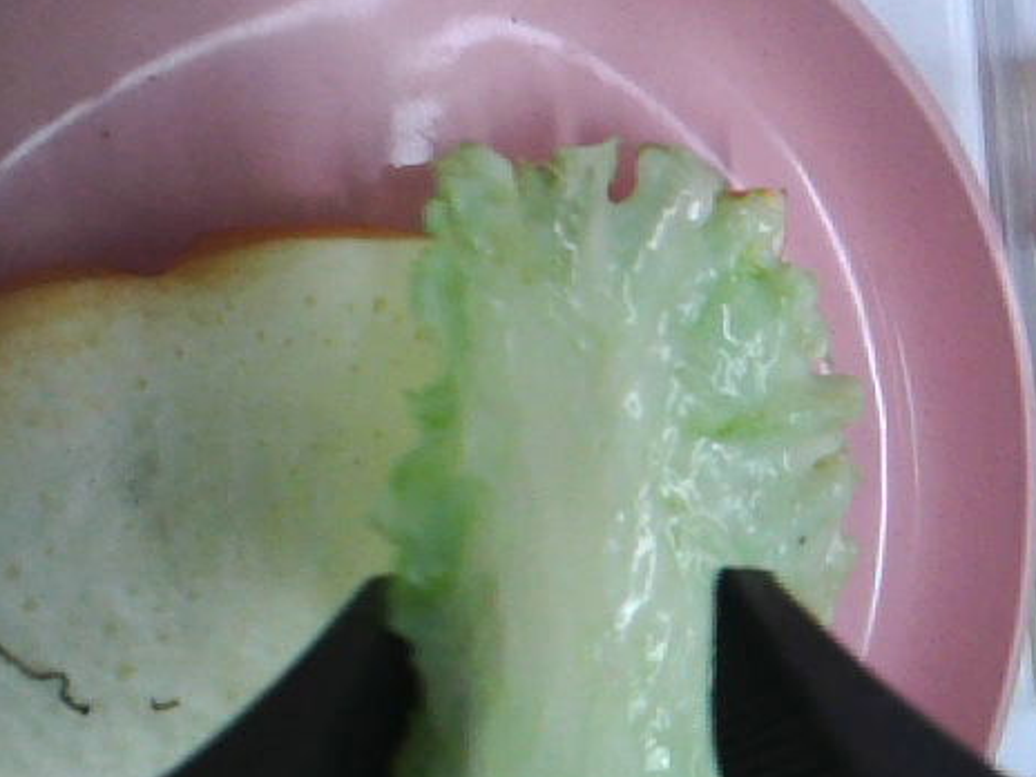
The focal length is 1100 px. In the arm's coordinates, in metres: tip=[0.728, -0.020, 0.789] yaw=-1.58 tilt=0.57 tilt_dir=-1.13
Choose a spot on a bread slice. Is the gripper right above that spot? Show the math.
Bread slice: at (123, 483)
Going straight down, the gripper lands at: (561, 651)
Gap right in the image ≈ -0.038 m
Gap up in the image ≈ 0.016 m
Image right, in the arm's axes = (cos(yaw), sin(yaw)) = (cos(-1.58), sin(-1.58)) = (-0.009, -1.000)
Image up, in the arm's axes = (-sin(yaw), cos(yaw)) = (1.000, -0.009)
Move = gap right × image right + gap up × image up = -0.038 × (-0.009, -1.000) + 0.016 × (1.000, -0.009) = (0.016, 0.038) m
Goal = tip + move = (0.728, -0.020) + (0.016, 0.038) = (0.744, 0.018) m
Distance to move = √(0.016² + 0.038²) = 0.041 m
Lined up (within 0.02 m)? 0.041 ≥ 0.02, so no
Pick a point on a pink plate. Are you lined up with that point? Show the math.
Pink plate: at (148, 65)
Going straight down, the gripper lands at: (561, 651)
Gap right in the image ≈ -0.032 m
Gap up in the image ≈ 0.065 m
Image right, in the arm's axes = (cos(yaw), sin(yaw)) = (cos(-1.58), sin(-1.58)) = (-0.009, -1.000)
Image up, in the arm's axes = (-sin(yaw), cos(yaw)) = (1.000, -0.009)
Move = gap right × image right + gap up × image up = -0.032 × (-0.009, -1.000) + 0.065 × (1.000, -0.009) = (0.065, 0.031) m
Goal = tip + move = (0.728, -0.020) + (0.065, 0.031) = (0.793, 0.011) m
Distance to move = √(0.065² + 0.031²) = 0.072 m
Lined up (within 0.02 m)? 0.072 ≥ 0.02, so no
